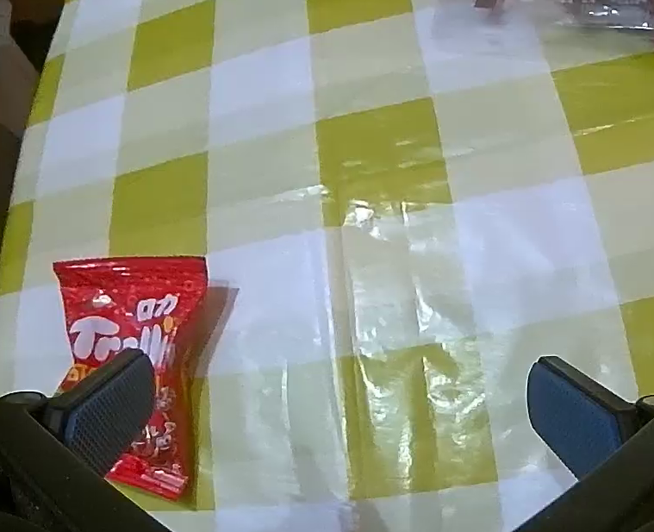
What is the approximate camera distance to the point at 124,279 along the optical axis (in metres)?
0.270

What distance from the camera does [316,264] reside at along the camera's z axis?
266mm

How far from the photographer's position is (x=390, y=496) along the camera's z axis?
0.224m

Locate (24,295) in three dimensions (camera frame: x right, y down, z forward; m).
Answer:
(-0.157, 0.017, 0.309)

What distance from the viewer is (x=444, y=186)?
262 millimetres

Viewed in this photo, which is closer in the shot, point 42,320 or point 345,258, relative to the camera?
point 345,258

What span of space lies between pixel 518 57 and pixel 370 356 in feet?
0.493

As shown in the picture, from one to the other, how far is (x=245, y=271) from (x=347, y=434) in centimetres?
8.3

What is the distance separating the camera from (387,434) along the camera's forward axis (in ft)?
0.761

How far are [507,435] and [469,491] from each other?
0.080 feet

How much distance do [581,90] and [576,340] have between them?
0.366ft

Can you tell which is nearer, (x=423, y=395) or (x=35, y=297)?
(x=423, y=395)

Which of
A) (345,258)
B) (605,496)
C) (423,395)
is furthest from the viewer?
(345,258)

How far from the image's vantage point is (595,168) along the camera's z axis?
0.802 feet

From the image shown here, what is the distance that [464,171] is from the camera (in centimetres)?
26.2

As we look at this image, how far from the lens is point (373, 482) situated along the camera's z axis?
0.227 meters

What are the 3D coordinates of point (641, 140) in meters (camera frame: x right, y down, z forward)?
(0.131, -0.051, 0.242)

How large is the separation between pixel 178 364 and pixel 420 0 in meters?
0.210

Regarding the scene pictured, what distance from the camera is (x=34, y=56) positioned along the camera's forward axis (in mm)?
607

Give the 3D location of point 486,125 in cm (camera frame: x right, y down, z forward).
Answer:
(6.9, -6.0, 26.6)

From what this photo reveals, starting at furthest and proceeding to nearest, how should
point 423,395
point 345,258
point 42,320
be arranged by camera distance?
point 42,320, point 345,258, point 423,395

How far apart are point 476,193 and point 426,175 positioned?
0.023 m

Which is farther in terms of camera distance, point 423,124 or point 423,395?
point 423,124
